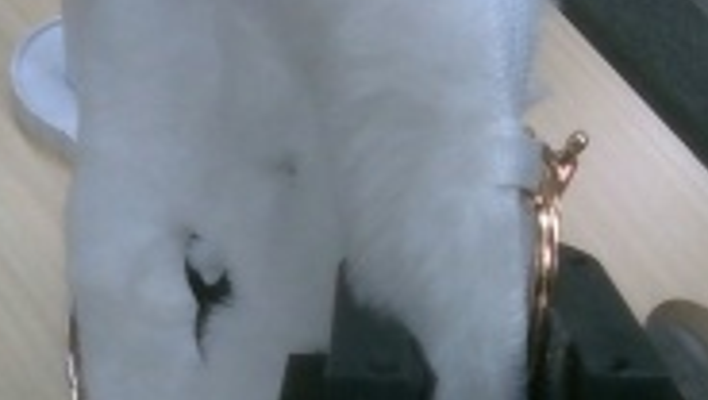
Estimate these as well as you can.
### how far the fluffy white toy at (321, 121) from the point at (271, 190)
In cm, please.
My estimate is 2.2 centimeters.

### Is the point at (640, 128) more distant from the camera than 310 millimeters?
Yes

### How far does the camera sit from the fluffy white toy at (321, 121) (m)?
I'd say 0.099 meters.

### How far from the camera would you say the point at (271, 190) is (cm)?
It's 11.9 centimeters away.

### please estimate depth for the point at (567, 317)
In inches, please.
Roughly 3.4 inches from the viewpoint.

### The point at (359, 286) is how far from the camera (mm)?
I'd estimate 92 millimeters.

